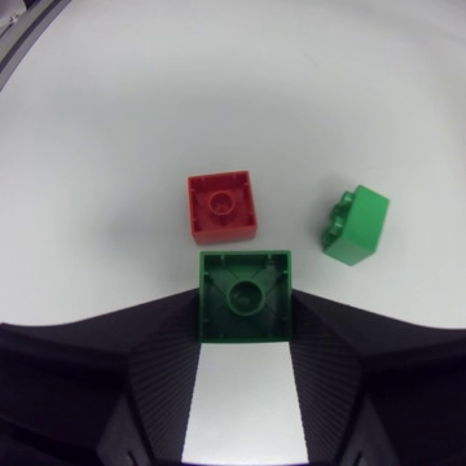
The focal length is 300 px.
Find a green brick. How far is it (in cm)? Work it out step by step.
Pixel: (245, 266)
Edges: (245, 251), (245, 342)
Size in the image = 342 − 251 = 91 px
Real size ≈ 3.2 cm
Depth = focal length × real size / size in the image = 300 × 3.2 / 91 = 10.5 cm
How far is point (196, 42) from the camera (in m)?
0.224
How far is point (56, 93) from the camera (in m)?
0.198
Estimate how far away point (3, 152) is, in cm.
17.6
